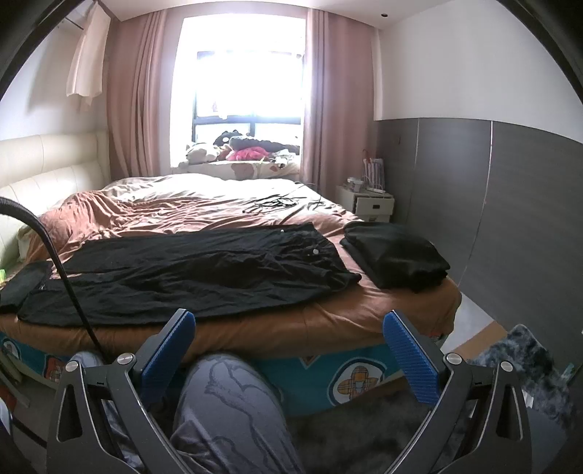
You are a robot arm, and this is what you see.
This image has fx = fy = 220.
Which is further off, point column 461, row 160 or point column 373, row 82?

Point column 373, row 82.

In terms of distance to the camera, which is greater: point column 315, row 91 or point column 234, row 302?

Point column 315, row 91.

Determine whether point column 144, row 411 or point column 161, row 377 is closer to the camera.

Point column 144, row 411.

What's the depth of point column 287, row 369 in this frame in mm?

Approximately 413 millimeters.

Estimate, in the real 3D scene, the distance from point column 373, row 82 to point column 287, row 369. (Unit: mm)

Approximately 2271 millimeters.

Estimate, in the real 3D scene, the distance from point column 234, row 302 to point column 461, row 160. (Unit: mm)

Approximately 1488 millimeters.

